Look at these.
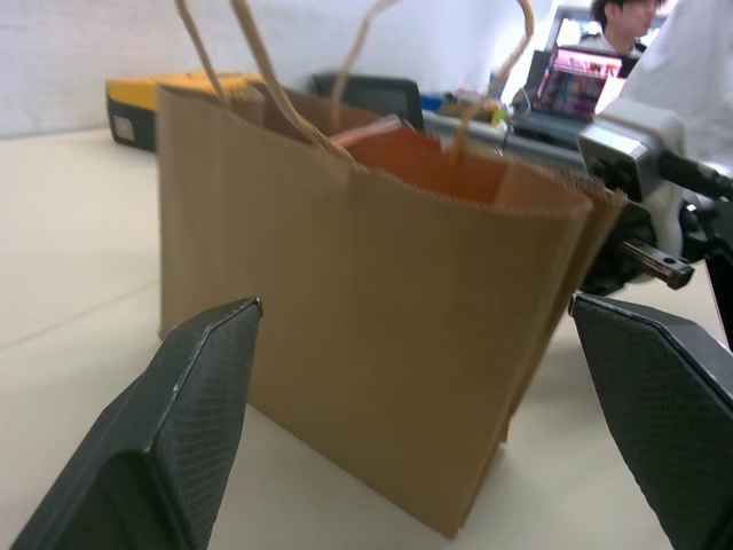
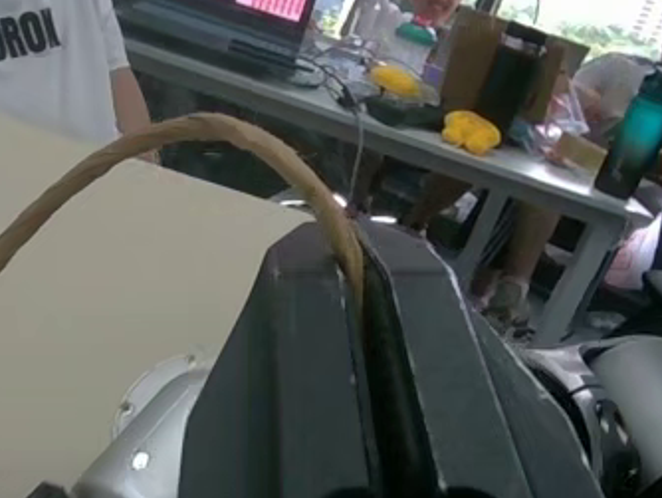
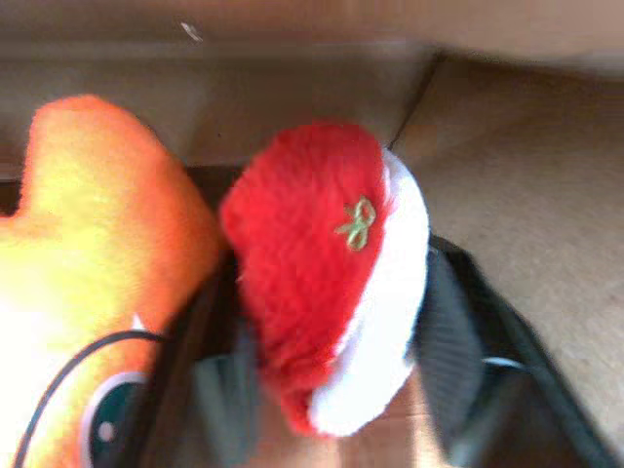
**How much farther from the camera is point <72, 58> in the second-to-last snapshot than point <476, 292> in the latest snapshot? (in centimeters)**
87.3

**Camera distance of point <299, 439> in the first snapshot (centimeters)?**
23.4

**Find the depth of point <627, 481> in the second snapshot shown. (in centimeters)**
30.8

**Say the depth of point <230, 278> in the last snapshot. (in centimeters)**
8.0

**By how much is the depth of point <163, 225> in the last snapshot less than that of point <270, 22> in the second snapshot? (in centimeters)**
126.1

